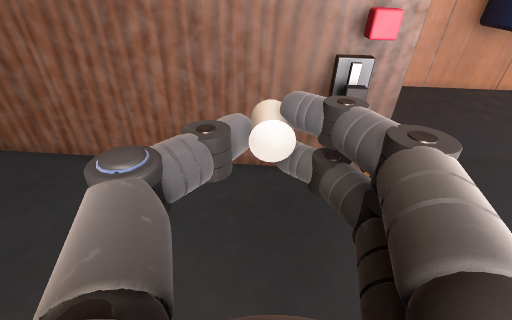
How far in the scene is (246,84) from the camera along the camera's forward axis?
2.248 ft

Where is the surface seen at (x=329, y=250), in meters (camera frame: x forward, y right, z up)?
(0.568, 0.164, -0.202)

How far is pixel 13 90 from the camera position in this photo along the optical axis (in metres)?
0.747

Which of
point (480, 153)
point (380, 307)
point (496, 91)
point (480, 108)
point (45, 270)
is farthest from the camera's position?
point (496, 91)

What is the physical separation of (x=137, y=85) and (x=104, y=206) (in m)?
0.733

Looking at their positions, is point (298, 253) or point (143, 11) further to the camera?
point (143, 11)

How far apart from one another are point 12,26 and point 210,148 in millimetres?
865

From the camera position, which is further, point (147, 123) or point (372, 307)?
point (147, 123)

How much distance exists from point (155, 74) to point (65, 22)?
0.236 metres

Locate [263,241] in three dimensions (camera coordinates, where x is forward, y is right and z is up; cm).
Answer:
(58.5, 1.7, -18.8)

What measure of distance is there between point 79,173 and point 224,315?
63.3 centimetres

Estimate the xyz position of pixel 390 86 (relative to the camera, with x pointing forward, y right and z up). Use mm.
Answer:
(660, 350, 191)

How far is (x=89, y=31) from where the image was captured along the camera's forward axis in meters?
0.639

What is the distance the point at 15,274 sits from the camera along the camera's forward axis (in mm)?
509

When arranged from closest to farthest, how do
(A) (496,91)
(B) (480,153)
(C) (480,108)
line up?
(B) (480,153) < (C) (480,108) < (A) (496,91)

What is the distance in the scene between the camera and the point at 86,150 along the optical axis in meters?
0.853

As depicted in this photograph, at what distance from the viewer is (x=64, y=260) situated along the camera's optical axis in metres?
0.060

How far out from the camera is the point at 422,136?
3.47 inches

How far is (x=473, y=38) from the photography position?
4.473 ft

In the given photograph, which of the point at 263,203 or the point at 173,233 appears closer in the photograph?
the point at 173,233

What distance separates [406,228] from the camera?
0.195 feet

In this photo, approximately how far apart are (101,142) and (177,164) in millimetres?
867
